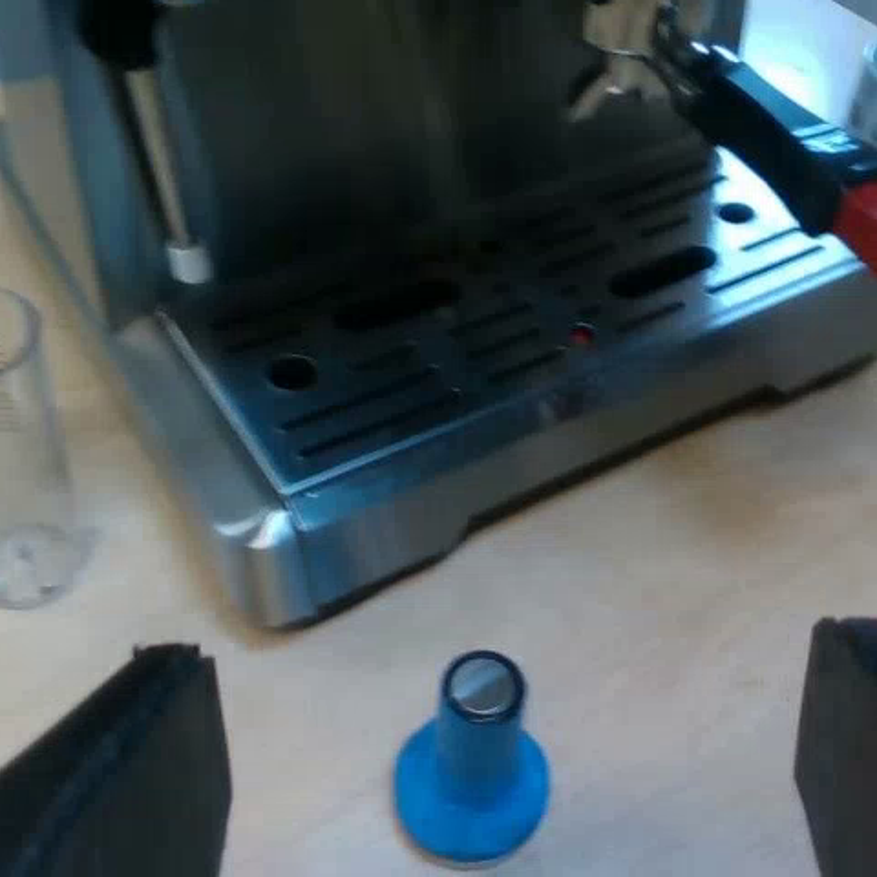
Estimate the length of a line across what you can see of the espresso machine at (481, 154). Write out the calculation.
Real span ≈ 31.8 cm
Edges: (90, 339), (739, 33)
Span in pixels = √((739 - 90)² + (339 - 33)²) = 718 px
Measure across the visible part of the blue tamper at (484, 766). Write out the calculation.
Real span ≈ 4.7 cm
Edges: (419, 729), (546, 801)
Span in pixels = √((546 - 419)² + (801 - 729)²) = 146 px
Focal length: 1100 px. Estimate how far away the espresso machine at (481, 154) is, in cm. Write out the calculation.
Depth = focal length · real span / span in pixels = 1100 · 31.8 / 718 = 48.7 cm
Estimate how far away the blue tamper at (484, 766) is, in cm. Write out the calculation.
Depth = focal length · real span / span in pixels = 1100 · 4.7 / 146 = 35.4 cm
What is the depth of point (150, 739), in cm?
9.6
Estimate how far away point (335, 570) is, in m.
0.383
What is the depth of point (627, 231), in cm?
49.1
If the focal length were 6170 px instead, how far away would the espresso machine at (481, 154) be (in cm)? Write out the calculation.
Depth = focal length · real span / span in pixels = 6170 · 31.8 / 718 = 273.3 cm
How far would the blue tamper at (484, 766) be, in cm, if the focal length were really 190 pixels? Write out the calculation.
Depth = focal length · real span / span in pixels = 190 · 4.7 / 146 = 6.1 cm
